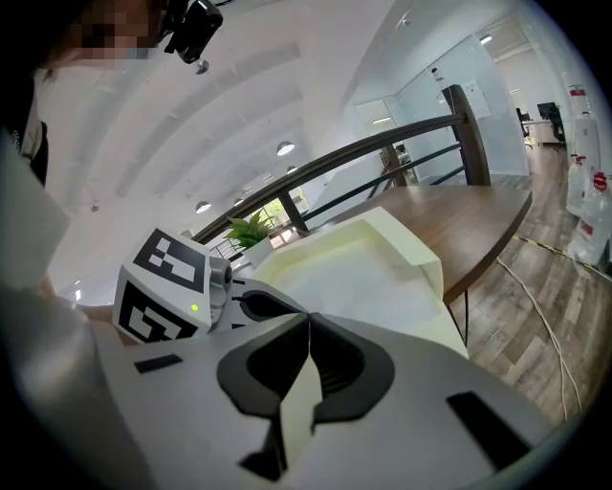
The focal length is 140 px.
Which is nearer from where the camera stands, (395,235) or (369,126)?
(395,235)

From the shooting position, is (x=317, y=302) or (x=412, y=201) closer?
(x=317, y=302)

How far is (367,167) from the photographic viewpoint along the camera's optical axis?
209.7 cm

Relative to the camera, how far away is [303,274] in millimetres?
321

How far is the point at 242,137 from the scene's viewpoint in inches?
138.15

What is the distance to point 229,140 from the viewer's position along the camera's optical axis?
334.4 cm

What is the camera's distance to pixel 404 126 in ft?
2.015

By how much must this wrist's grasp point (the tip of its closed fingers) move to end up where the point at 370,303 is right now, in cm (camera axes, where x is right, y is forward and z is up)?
(8.4, 6.3, -2.4)

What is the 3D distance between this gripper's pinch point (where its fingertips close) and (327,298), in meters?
0.121

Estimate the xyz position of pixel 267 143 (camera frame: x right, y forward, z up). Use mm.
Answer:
(-1448, 4244, 3409)

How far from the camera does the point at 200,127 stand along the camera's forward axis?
238.9 centimetres

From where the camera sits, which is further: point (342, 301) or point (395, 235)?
point (342, 301)

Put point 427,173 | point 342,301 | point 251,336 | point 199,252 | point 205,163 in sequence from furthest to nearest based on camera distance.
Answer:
point 205,163 > point 427,173 > point 342,301 > point 199,252 > point 251,336

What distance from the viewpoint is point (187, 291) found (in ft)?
0.247

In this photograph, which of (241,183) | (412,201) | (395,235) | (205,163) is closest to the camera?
(395,235)

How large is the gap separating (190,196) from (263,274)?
6.254 meters

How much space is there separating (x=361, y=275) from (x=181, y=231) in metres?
6.467

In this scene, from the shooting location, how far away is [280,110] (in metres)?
3.216

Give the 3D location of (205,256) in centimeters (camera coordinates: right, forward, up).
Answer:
(-9.8, 11.9, -1.2)

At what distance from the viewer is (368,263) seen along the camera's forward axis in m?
0.242

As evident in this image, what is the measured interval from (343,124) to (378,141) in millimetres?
2980

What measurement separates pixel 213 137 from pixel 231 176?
1.818m

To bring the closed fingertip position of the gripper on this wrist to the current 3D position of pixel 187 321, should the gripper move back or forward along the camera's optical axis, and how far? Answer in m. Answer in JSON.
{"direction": "back", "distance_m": 0.042}

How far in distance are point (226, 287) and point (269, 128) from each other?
521.7 centimetres

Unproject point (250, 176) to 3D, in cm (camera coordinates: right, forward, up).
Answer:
(-230.1, 505.8, 257.6)

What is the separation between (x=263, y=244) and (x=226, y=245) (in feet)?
20.811

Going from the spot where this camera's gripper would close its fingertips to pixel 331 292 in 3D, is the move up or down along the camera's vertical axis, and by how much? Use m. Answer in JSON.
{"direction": "down", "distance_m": 0.026}
